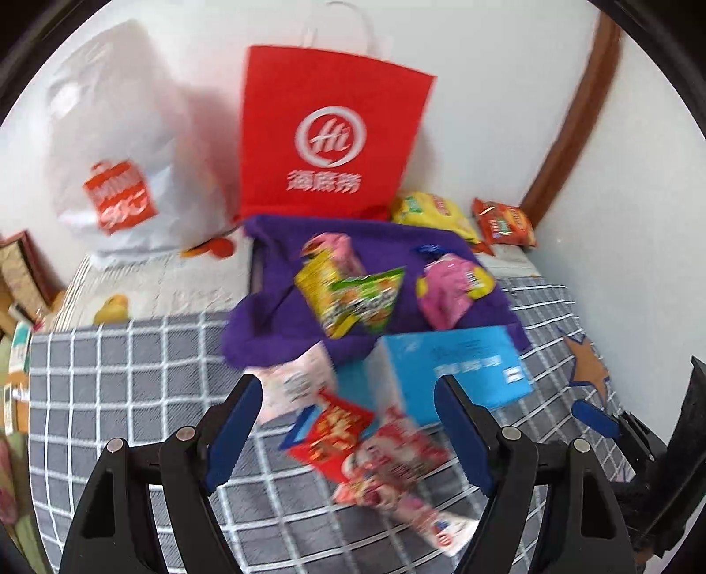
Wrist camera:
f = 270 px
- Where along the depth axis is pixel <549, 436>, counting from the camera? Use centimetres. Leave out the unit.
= 24.6
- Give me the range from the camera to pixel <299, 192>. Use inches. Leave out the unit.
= 13.6
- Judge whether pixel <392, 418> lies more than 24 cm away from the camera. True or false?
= false
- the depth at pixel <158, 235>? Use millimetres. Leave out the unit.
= 279
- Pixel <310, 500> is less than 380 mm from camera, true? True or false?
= true
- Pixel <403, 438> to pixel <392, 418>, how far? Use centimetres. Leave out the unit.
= 1.8
